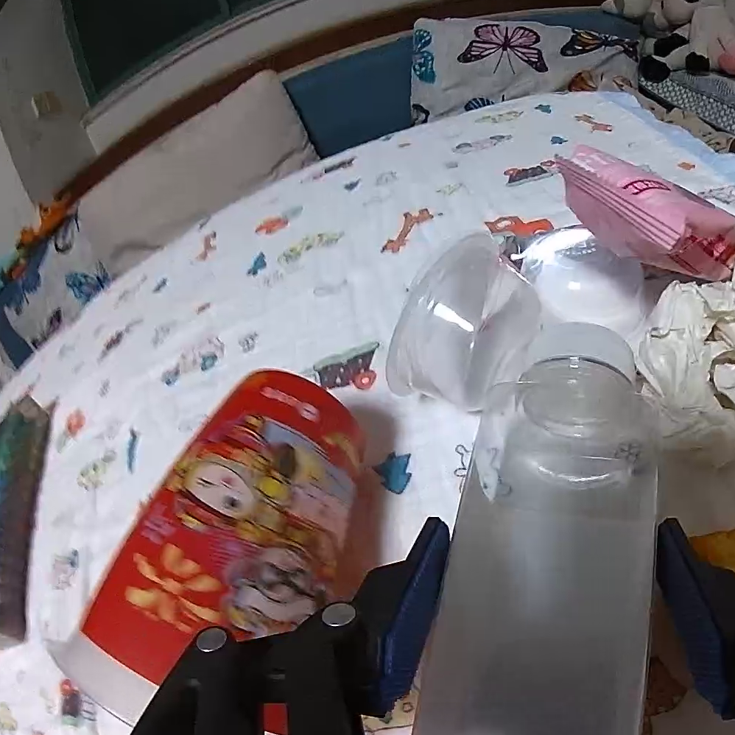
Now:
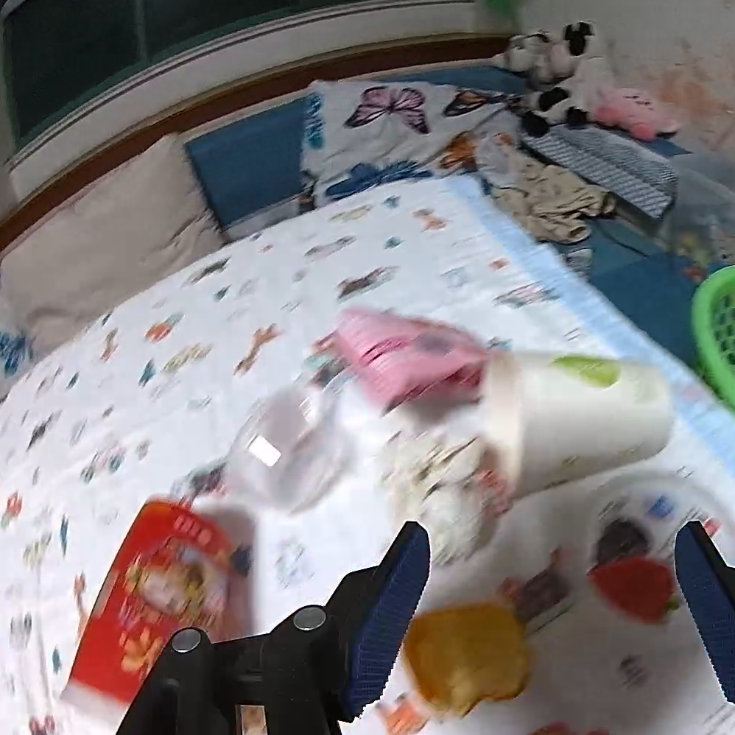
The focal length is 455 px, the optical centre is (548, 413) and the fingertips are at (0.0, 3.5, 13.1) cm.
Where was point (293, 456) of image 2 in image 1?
[483, 334]
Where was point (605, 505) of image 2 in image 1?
out of view
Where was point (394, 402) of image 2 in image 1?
[676, 242]
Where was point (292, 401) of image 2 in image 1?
[489, 255]
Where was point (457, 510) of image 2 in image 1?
out of view
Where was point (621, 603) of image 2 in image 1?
out of view
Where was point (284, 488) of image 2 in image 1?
[471, 373]
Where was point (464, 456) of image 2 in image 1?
out of view
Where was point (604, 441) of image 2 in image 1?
out of view
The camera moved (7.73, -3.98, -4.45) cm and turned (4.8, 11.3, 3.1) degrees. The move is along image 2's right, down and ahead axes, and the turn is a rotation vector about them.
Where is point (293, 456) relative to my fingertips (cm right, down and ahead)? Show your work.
Same point in image 1: (483, 334)
Lens distortion: too large to triangulate
Depth by eye ≈ 20.1 cm
Right of the camera ≈ -12.8 cm
Down from the camera ≈ 2.1 cm
Offset = (right, down, depth) - fingertips = (-12.8, 2.1, 20.1) - (0.0, 3.5, 13.1) = (-12.8, -1.4, 7.0) cm
Between the fingers? no
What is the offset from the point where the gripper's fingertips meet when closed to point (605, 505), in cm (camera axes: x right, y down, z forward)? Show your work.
Same point in image 1: out of view, so can't triangulate
Depth by eye ≈ 21.6 cm
Right of the camera = (x - centre x) × depth / focal length = (605 - 548) × 21.6 / 455 = 2.7 cm
Down from the camera = (y - centre y) × depth / focal length = (505 - 413) × 21.6 / 455 = 4.4 cm
Offset = (right, down, depth) - fingertips = (2.7, 4.4, 21.6) - (0.0, 3.5, 13.1) = (2.7, 0.9, 8.5) cm
Between the fingers? no
